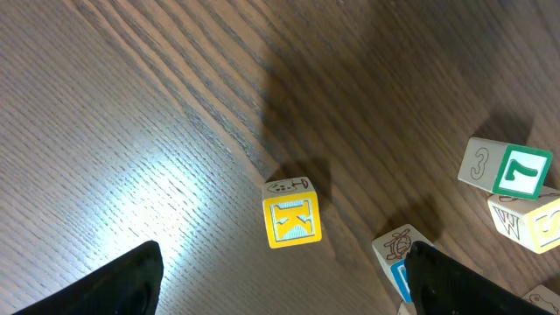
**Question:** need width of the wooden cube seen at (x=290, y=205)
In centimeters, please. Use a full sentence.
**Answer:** Measured across, the wooden cube seen at (x=290, y=205) comes to 2.9 centimeters.

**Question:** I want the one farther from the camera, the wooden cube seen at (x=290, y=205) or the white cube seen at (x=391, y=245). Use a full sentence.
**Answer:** Checking the wooden cube seen at (x=290, y=205) against the white cube seen at (x=391, y=245), the farther from the camera turns out to be the white cube.

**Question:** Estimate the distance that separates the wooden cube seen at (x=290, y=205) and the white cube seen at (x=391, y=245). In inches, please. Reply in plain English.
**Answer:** Straight-line distance, the wooden cube seen at (x=290, y=205) to the white cube seen at (x=391, y=245): 3.1 inches.

